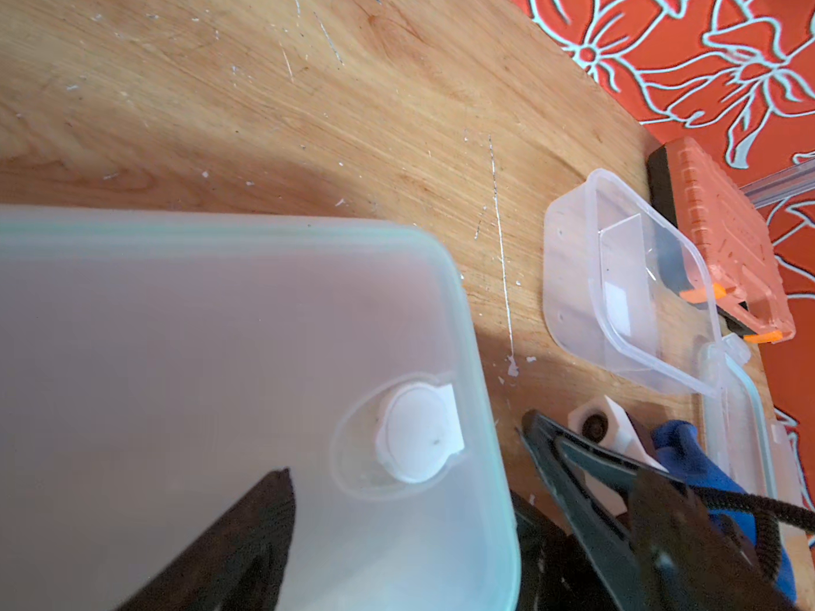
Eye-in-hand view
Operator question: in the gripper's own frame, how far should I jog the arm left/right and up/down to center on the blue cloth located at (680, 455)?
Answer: right 177 mm; down 171 mm
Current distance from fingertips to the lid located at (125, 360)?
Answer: roughly 128 mm
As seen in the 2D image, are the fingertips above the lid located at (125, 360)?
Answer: no
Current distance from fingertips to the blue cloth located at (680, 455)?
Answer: roughly 287 mm
